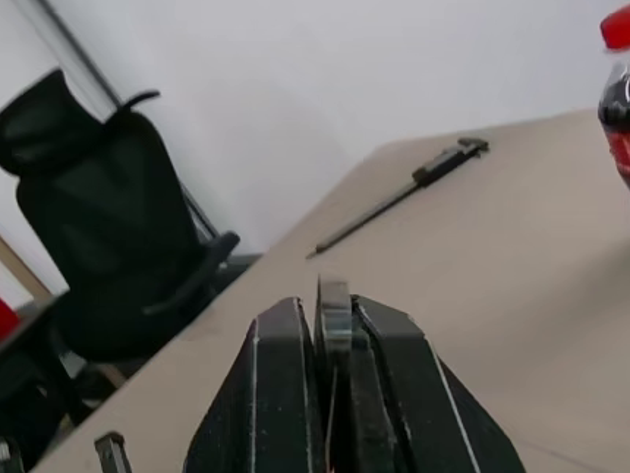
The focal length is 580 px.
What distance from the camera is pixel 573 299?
405 mm

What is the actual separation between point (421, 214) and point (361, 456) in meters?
0.586

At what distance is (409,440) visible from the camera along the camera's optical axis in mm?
61

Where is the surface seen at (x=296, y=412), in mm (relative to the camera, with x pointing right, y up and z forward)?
(-2, -20, 64)

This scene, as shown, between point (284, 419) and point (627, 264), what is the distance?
40.7cm

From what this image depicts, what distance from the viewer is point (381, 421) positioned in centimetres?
6.4

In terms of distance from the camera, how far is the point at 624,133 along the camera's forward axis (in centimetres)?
34.7

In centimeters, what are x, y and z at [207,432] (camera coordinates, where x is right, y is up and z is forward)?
(-1.2, -2.3, 6.5)

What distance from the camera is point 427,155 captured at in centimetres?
76.5

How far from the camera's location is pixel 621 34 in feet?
1.116

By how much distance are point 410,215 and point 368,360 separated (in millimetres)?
580

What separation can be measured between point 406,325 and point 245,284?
2.160 ft

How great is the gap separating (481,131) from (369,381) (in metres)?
0.716

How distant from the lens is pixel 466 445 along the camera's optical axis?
62mm

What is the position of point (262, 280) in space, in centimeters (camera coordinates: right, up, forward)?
(-6.4, -5.5, 71.2)

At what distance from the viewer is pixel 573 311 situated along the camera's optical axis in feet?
1.298

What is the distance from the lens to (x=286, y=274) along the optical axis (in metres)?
0.691
